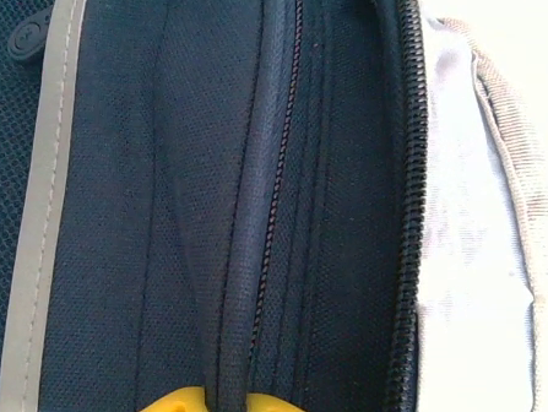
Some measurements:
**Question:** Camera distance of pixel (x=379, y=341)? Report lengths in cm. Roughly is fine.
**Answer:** About 10 cm.

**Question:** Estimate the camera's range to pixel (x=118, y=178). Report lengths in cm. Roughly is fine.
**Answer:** About 13 cm.

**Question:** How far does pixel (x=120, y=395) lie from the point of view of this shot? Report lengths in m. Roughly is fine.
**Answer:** About 0.12 m.

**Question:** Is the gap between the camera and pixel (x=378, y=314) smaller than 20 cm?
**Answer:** Yes.

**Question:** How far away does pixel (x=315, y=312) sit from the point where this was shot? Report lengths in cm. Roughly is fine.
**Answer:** About 10 cm.

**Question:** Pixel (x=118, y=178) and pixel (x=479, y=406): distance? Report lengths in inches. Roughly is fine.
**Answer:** About 4 in.

